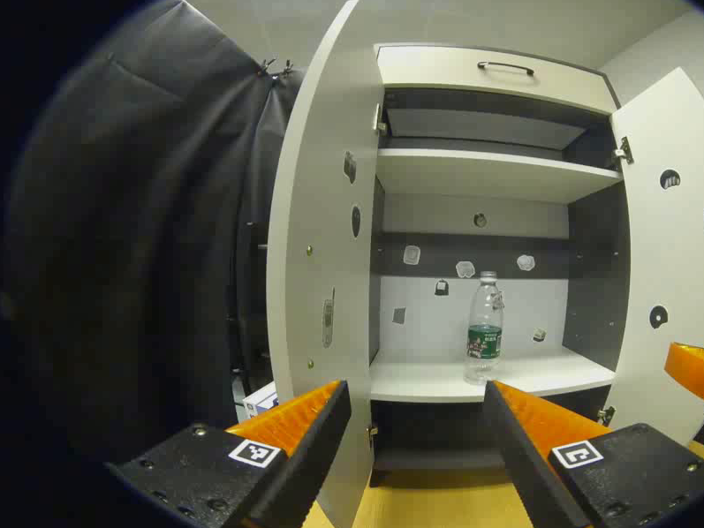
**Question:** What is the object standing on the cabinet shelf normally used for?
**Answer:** Holding drinks

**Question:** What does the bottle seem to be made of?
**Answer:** The bottle seems to be made of clear plastic.

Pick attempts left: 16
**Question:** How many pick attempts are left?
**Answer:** There are 16 pick attempts left.

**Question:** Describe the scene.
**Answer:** A white and dark grey cabinet stands with its doors open, and a clear bottle with a green label sits on one of its shelves. Black sheeting hangs on the left, and two black and orange gripper fingers reach in from the bottom. Small stickers are scattered over the doors and the back of the cabinet.

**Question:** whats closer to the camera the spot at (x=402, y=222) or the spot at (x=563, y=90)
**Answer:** The spot at (x=563, y=90)

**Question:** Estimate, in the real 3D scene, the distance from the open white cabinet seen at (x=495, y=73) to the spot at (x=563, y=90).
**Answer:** 14.5 cm

